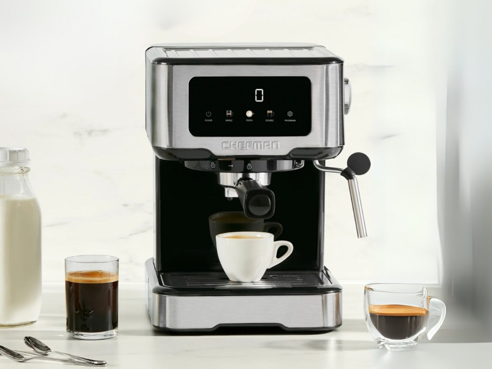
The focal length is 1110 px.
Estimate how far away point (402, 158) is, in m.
1.563
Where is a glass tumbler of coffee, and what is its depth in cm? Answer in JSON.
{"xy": [91, 296], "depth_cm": 122.8}
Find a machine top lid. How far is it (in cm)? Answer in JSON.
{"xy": [241, 53], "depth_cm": 125.0}
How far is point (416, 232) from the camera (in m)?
1.570
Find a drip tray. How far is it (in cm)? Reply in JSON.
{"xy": [226, 284], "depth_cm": 127.7}
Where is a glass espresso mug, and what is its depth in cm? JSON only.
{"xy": [401, 314], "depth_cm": 119.8}
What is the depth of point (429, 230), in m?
1.571
